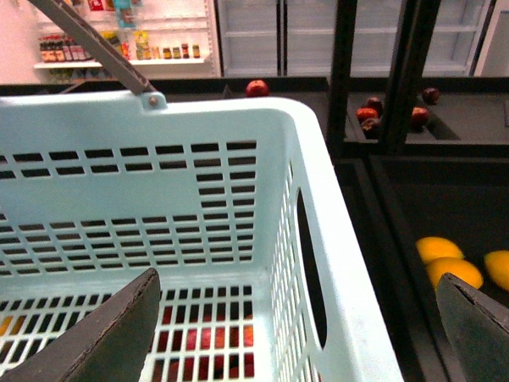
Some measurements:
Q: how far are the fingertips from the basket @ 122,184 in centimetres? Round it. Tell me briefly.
My estimate: 23 cm.
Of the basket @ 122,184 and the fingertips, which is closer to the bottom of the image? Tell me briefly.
The fingertips are closer to the bottom edge than the basket @ 122,184.
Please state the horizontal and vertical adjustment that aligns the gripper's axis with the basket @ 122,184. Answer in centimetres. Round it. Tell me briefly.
It's 13 cm left and 6 cm down.
